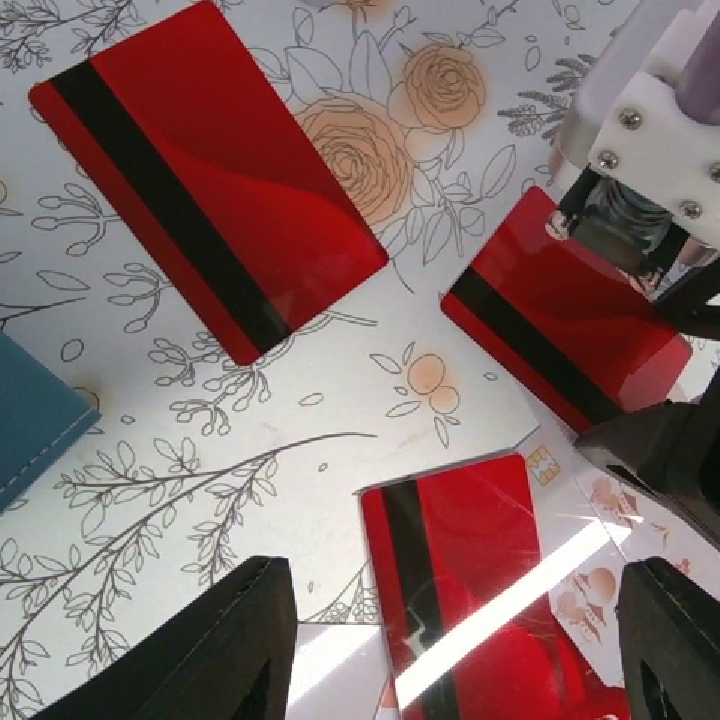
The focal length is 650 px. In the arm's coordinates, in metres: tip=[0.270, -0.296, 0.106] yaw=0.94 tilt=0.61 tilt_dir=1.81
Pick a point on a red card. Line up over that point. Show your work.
Red card: at (173, 123)
Going straight down, the gripper lands at: (321, 485)
Error right in the picture ≈ -0.038 m
Error up in the picture ≈ 0.098 m
Picture right, in the arm's axes = (cos(yaw), sin(yaw)) = (cos(0.94), sin(0.94)) = (0.590, 0.808)
Picture up, in the arm's axes = (-sin(yaw), cos(yaw)) = (-0.808, 0.590)
Move = error right · picture right + error up · picture up = -0.038 · (0.590, 0.808) + 0.098 · (-0.808, 0.590) = (-0.102, 0.027) m
Goal = tip + move = (0.270, -0.296) + (-0.102, 0.027) = (0.168, -0.269) m
Distance to move = √((-0.102)² + 0.027²) = 0.106 m
Already lined up (within 0.02 m)? 0.106 ≥ 0.02, so no
